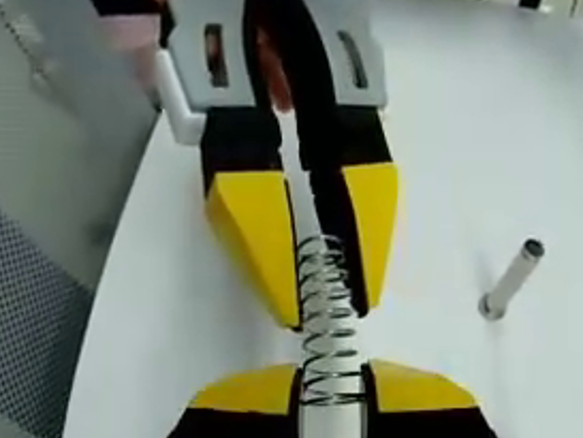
Between the point at column 379, row 16 and the point at column 39, row 56, the lens is nearest to the point at column 39, row 56.
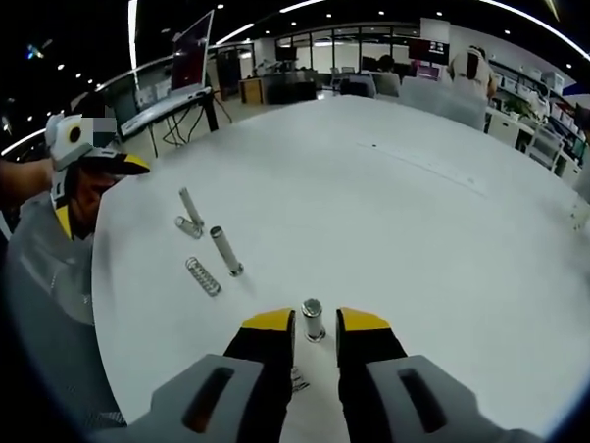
Between the point at column 184, row 294 and the point at column 449, row 195, the lens is nearest to the point at column 184, row 294.
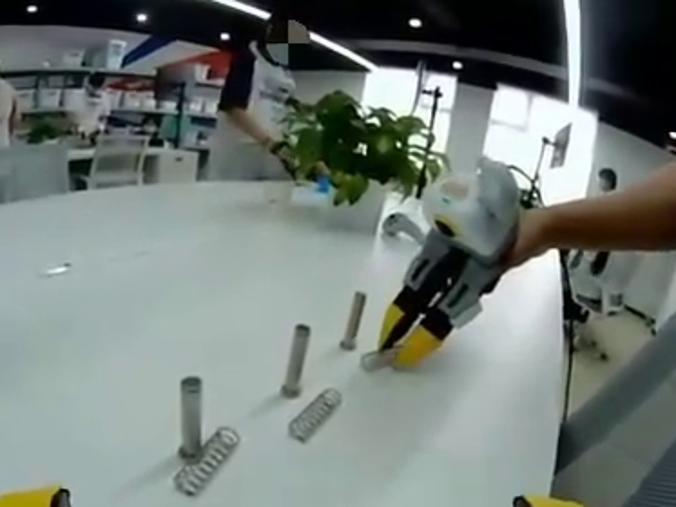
Between the point at column 464, row 196 and the point at column 58, row 40, the lens is nearest to the point at column 464, row 196.
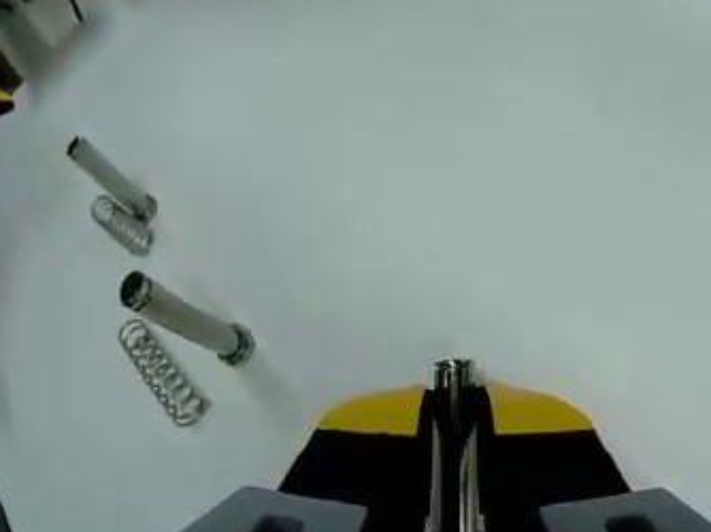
Between the point at column 656, row 201 and the point at column 641, row 481, the lens is nearest to the point at column 641, row 481.
